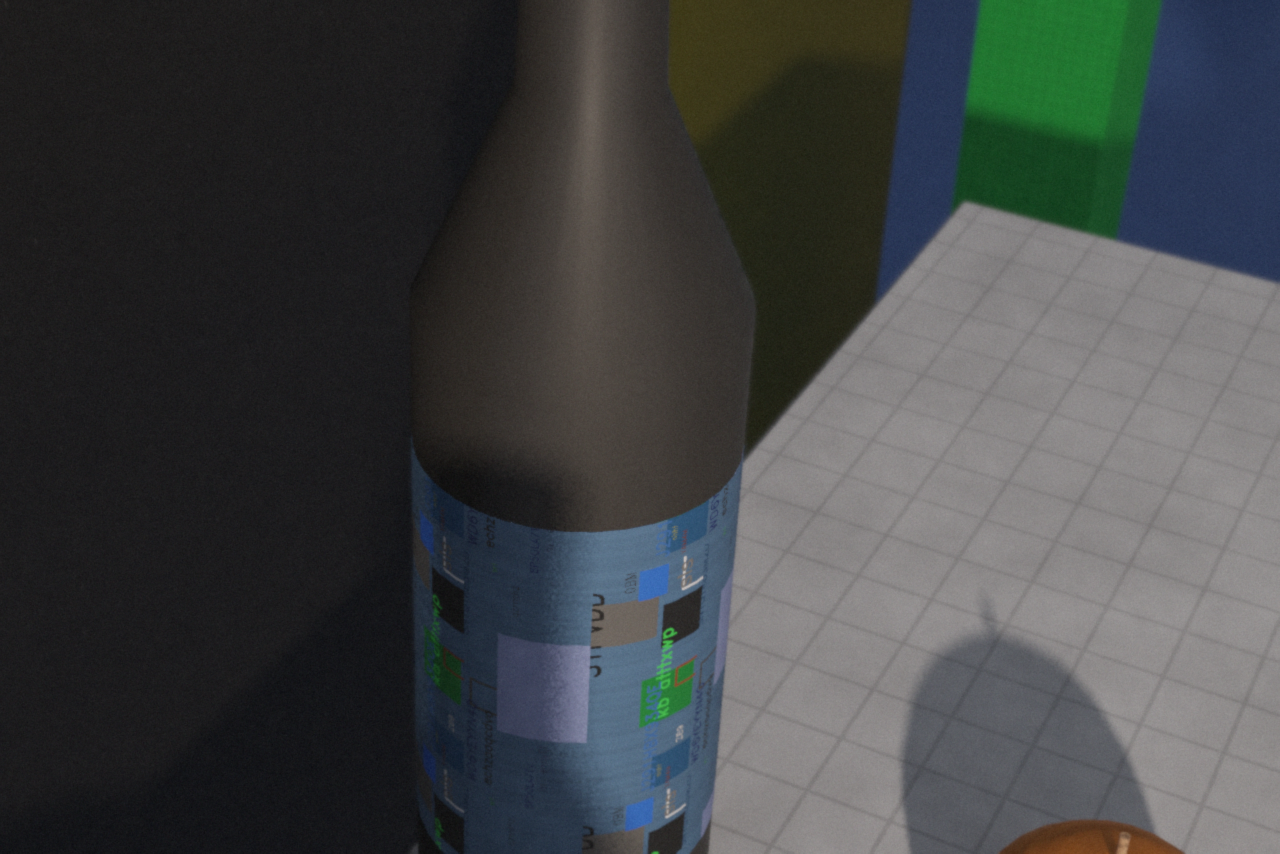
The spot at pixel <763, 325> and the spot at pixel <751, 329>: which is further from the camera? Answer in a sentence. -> Of the spot at pixel <763, 325> and the spot at pixel <751, 329>, the more remote from the camera is the spot at pixel <763, 325>.
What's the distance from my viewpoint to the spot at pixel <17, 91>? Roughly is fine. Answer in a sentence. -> The depth of the spot at pixel <17, 91> is 66 cm.
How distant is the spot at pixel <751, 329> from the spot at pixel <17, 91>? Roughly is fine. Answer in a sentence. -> The direct distance between the spot at pixel <17, 91> and the spot at pixel <751, 329> works out to 30 cm.
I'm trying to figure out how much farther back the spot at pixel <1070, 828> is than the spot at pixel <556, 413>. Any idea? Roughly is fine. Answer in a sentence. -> Subtracting the depth of the spot at pixel <556, 413> from that of the spot at pixel <1070, 828> gives 8 cm.
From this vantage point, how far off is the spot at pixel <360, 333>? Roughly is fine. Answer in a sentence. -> The camera sees the spot at pixel <360, 333> at a depth of 90 cm.
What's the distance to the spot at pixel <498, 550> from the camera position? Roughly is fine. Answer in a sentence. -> The spot at pixel <498, 550> has a depth from the camera of 47 cm.
